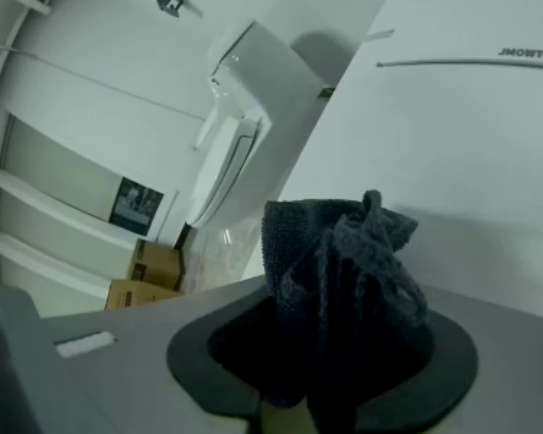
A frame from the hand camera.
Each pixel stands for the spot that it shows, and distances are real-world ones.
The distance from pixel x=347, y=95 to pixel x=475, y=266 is 19.2 cm.
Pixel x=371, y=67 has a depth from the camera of 16.6 cm.
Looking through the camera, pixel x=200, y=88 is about 202.7 cm away.
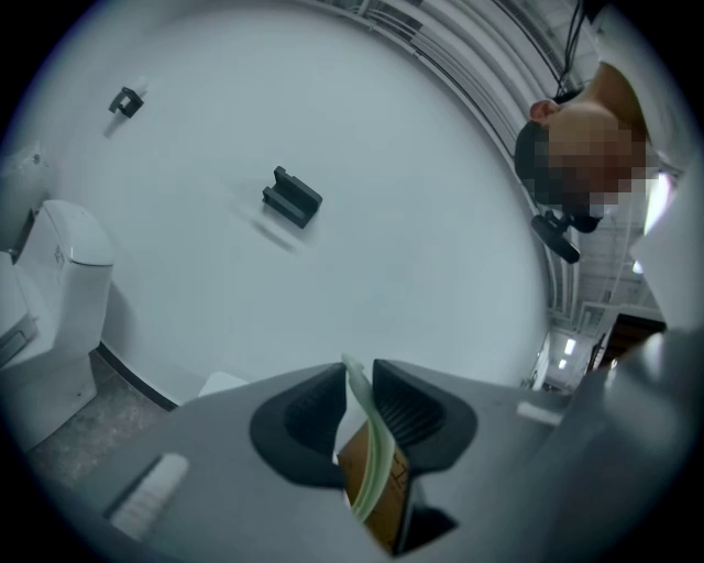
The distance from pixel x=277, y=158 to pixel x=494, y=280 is 144.9 cm.
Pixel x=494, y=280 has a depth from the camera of 98.8 cm.
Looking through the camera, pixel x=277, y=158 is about 48.9 cm away.
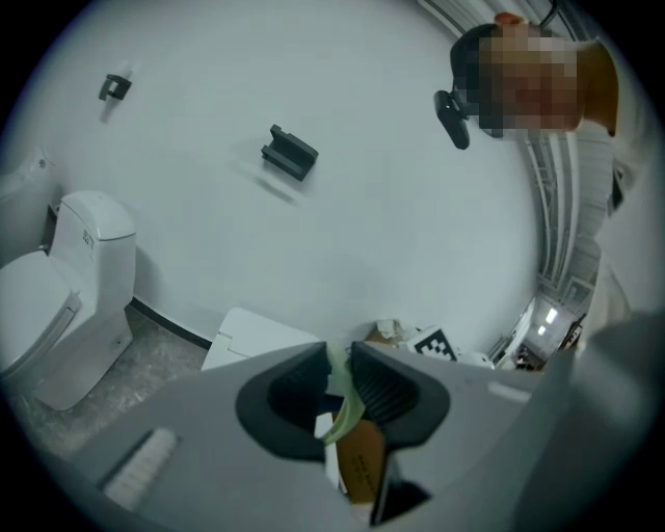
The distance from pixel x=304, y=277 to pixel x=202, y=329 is 65.6 cm.
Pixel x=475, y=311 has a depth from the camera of 115.4 cm.
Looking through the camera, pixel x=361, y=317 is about 82.5 cm away.
